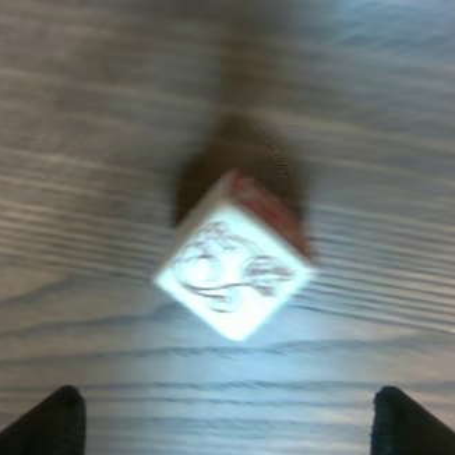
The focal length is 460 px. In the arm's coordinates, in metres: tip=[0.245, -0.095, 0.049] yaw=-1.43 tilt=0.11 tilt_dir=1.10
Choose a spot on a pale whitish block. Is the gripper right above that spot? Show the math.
Pale whitish block: at (237, 267)
Where the gripper would land: (229, 336)
Offset right in the image ~ 0.002 m
Offset up in the image ~ 0.021 m
Image right, in the arm's axes = (cos(yaw), sin(yaw)) = (cos(-1.43), sin(-1.43)) = (0.140, -0.990)
Image up, in the arm's axes = (-sin(yaw), cos(yaw)) = (0.990, 0.140)
Move = offset right * image right + offset up * image up = 0.002 * (0.140, -0.990) + 0.021 * (0.990, 0.140) = (0.021, 0.001) m
Goal = tip + move = (0.245, -0.095) + (0.021, 0.001) = (0.266, -0.094) m
Length of the move = sqrt(0.021**2 + 0.001**2) = 0.021 m
Lined up (within 0.02 m)? 0.021 >= 0.02, so no
